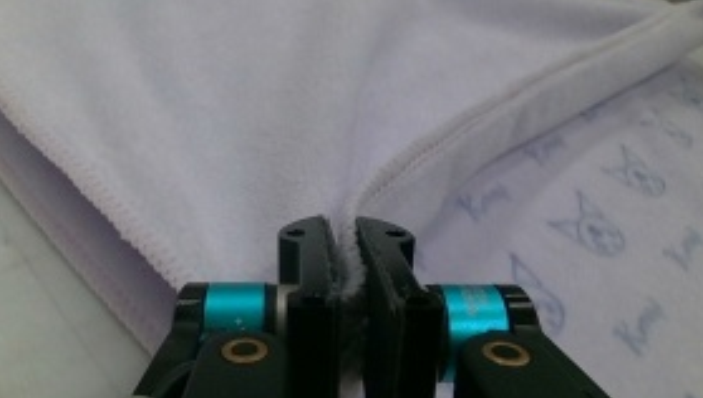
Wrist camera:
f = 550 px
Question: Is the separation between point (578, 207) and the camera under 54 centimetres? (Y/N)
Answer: Y

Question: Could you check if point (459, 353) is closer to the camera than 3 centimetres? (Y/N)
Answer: N

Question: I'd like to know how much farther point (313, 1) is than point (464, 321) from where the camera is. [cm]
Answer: Around 16.8 centimetres

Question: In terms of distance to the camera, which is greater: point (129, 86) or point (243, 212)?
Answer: Point (129, 86)

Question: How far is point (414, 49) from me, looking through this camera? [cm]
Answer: Around 25.7 centimetres

